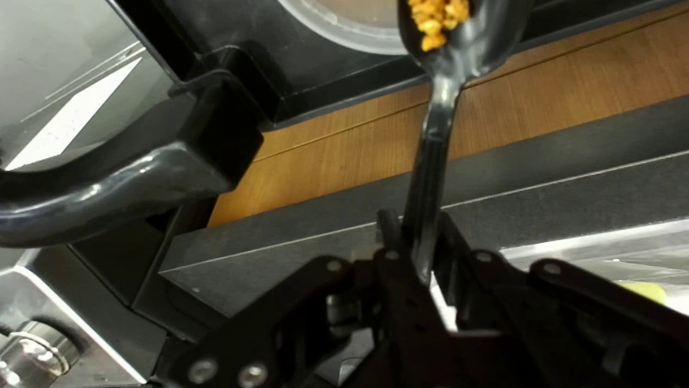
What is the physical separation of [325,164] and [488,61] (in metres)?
0.265

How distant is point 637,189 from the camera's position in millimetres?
217

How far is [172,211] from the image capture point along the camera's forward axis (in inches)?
15.54

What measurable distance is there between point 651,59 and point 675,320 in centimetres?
25.1

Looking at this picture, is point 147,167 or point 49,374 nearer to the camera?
point 147,167

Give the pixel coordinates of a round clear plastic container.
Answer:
(349, 32)

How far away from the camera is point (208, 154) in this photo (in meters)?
0.188

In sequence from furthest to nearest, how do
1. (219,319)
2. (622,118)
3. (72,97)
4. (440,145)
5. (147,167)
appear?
1. (72,97)
2. (219,319)
3. (622,118)
4. (147,167)
5. (440,145)

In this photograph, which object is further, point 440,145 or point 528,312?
point 440,145

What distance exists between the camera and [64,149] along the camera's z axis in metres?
0.594

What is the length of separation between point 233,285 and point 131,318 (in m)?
0.085

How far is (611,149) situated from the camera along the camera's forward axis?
216 millimetres

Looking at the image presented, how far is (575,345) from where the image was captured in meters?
0.080

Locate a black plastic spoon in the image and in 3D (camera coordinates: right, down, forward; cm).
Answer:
[435, 140], at (3.2, -1.9, 14.0)

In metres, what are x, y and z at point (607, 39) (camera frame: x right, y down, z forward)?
(0.201, -0.118, 0.306)

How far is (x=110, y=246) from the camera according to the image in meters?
0.329

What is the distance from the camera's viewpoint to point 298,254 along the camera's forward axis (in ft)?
0.990

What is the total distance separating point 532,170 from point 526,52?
0.514ft

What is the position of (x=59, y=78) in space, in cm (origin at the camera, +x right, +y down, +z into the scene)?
(-89.6, -36.4, 125.6)
